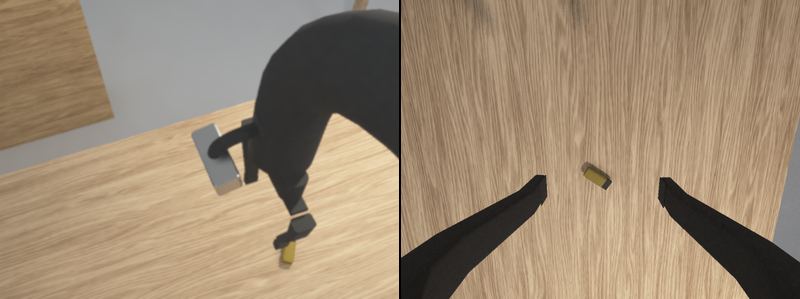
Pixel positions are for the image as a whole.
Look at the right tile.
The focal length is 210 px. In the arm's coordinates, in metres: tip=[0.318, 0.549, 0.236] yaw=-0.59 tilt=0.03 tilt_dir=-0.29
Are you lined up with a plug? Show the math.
Plug: at (597, 177)
Going straight down, the gripper lands at: (599, 142)
Error right in the picture ≈ -0.003 m
Error up in the picture ≈ -0.055 m
Picture right, in the arm's axes = (cos(yaw), sin(yaw)) = (cos(-0.59), sin(-0.59)) = (0.831, -0.556)
Picture up, in the arm's axes = (-sin(yaw), cos(yaw)) = (0.556, 0.831)
Move = error right × picture right + error up × picture up = -0.003 × (0.831, -0.556) + (-0.055) × (0.556, 0.831) = (-0.033, -0.044) m
Target = tip + move = (0.318, 0.549) + (-0.033, -0.044) = (0.285, 0.505) m
Distance to move = √((-0.033)² + (-0.044)²) = 0.055 m
Lined up (within 0.02 m)? 0.055 ≥ 0.02, so no
